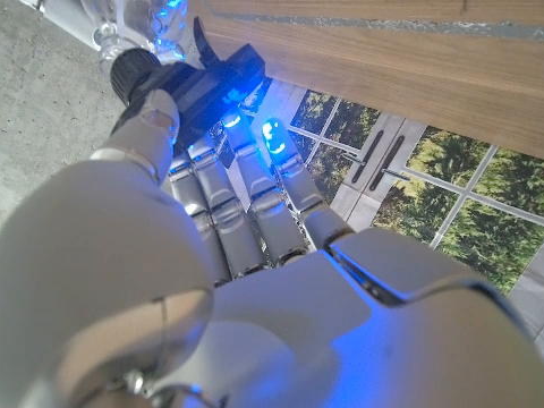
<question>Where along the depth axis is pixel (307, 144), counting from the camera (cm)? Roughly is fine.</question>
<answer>71cm.</answer>
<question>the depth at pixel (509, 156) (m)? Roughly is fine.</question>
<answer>0.48m.</answer>
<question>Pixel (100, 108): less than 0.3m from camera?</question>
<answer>No.</answer>
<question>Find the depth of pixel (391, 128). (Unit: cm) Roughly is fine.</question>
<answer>60cm.</answer>
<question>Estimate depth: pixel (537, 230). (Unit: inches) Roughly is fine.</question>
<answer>17in.</answer>
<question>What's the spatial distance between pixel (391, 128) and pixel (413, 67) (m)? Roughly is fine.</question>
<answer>0.18m.</answer>
